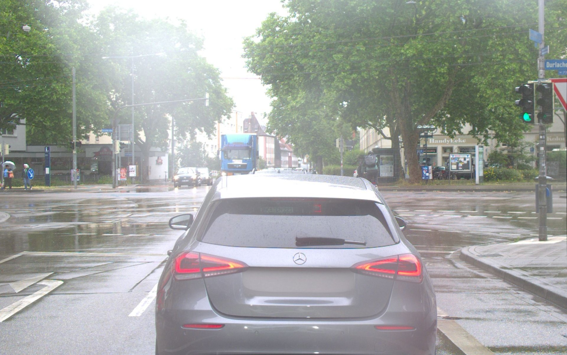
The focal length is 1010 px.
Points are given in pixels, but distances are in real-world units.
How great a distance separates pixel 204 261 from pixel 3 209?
2900 centimetres

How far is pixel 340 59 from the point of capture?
61.2 meters

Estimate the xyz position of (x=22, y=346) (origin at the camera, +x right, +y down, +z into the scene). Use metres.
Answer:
(-2.22, 1.46, 8.64)

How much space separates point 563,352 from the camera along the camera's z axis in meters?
8.38

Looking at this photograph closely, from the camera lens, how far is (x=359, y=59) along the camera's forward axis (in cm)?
6068

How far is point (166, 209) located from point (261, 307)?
78 cm

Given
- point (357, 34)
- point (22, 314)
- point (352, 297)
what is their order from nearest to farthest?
point (352, 297), point (22, 314), point (357, 34)

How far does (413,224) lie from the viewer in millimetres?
5835

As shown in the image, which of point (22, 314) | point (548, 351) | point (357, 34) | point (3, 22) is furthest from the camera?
point (3, 22)

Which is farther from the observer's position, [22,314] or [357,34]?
[357,34]

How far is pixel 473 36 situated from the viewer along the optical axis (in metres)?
67.8

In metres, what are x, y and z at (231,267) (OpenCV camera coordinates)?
(-0.29, 0.53, 5.83)

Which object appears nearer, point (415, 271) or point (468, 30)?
point (415, 271)

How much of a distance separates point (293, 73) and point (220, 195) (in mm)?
62602

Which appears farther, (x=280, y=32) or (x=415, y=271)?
(x=280, y=32)

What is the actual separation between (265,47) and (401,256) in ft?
195

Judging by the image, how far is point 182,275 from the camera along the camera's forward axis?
586 centimetres

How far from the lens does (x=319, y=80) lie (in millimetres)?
68566

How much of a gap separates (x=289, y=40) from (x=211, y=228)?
58.5 m

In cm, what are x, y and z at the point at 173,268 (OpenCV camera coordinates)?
(-62, 54, 580)

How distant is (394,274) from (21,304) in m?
6.59

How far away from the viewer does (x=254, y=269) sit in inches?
228

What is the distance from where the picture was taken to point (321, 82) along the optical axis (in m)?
68.5
